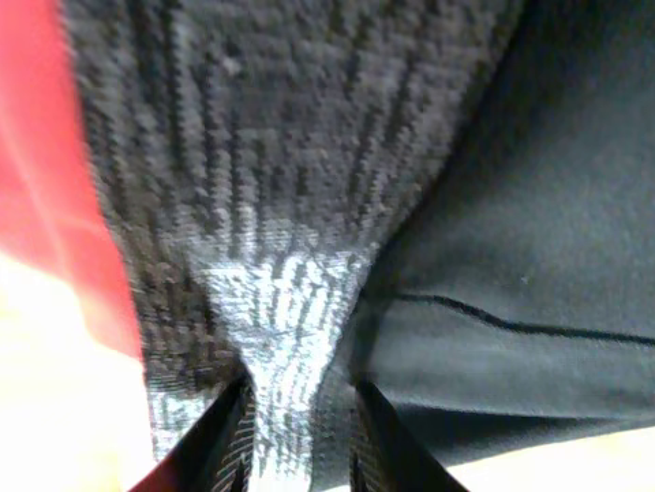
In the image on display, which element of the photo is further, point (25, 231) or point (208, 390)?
point (208, 390)

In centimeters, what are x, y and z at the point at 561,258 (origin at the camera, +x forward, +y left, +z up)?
(7.5, -3.8, -0.2)

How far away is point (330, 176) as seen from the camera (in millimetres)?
62

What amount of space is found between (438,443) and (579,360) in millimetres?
38

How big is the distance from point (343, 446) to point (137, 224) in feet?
0.239

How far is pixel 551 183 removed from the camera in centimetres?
6.5

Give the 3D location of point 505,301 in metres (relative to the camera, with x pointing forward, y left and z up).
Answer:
(0.081, -0.031, -0.010)

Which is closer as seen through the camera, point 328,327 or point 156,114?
point 156,114

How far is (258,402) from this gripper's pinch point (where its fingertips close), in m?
0.007

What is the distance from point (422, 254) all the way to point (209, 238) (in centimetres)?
3.4

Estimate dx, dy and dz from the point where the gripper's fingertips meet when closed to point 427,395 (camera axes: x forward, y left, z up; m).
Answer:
(0.002, -0.029, 0.002)

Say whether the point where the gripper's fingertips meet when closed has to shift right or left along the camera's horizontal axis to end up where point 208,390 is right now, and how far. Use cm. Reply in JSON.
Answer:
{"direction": "left", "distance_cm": 1.7}

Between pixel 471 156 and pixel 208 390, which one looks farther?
pixel 208 390

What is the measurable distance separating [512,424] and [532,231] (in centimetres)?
6.1

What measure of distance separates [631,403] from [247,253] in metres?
0.103

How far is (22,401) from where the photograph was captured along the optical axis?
0.103 m

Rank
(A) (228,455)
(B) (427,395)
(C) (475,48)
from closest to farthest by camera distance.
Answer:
(C) (475,48), (A) (228,455), (B) (427,395)

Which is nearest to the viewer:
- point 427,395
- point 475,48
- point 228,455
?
point 475,48

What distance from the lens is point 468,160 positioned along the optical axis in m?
0.062

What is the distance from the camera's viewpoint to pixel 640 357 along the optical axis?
9.9 centimetres

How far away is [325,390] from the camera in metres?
0.092

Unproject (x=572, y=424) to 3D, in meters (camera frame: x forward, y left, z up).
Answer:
(0.117, -0.062, -0.045)

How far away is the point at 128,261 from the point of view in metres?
0.069

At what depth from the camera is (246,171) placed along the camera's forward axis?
6.0cm

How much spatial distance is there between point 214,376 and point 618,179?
7.8cm

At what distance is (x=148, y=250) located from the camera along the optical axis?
0.067m
